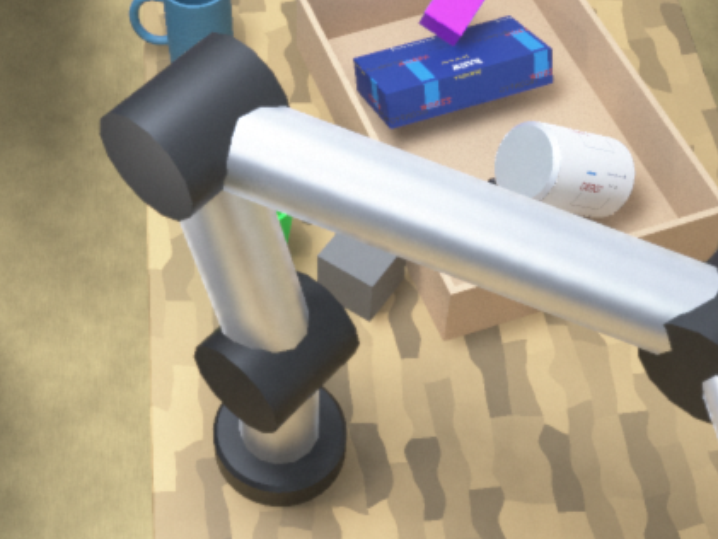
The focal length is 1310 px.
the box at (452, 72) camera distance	1.25 m
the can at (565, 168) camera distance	1.14 m
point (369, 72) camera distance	1.27 m
